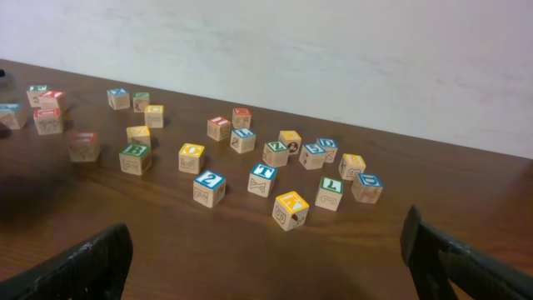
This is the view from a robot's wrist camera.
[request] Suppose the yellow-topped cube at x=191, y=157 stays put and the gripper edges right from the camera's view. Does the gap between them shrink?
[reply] no
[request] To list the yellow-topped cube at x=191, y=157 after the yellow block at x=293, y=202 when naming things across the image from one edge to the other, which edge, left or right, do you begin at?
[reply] right
